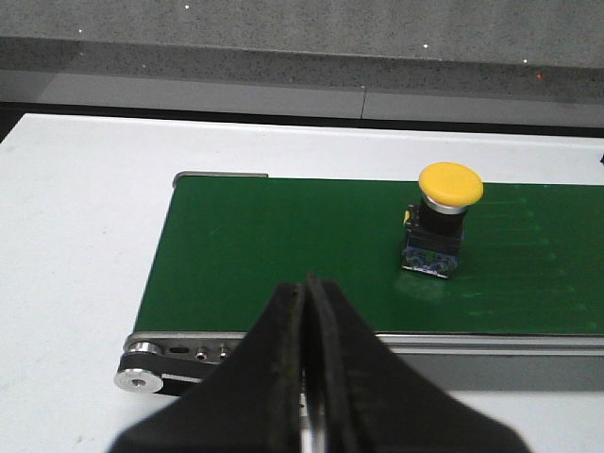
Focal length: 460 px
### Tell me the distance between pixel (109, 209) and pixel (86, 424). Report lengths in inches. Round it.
It's about 8 in.

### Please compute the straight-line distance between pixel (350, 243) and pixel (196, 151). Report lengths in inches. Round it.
Looks like 10 in.

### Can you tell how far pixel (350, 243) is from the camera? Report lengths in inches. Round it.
14 in.

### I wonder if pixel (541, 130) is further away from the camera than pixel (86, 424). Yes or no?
Yes

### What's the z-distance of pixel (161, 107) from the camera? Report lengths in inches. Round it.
Pixel (161, 107) sits about 22 in away.

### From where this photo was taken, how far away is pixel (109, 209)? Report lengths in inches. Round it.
Approximately 18 in.

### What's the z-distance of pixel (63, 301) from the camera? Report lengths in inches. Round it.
Looks like 15 in.

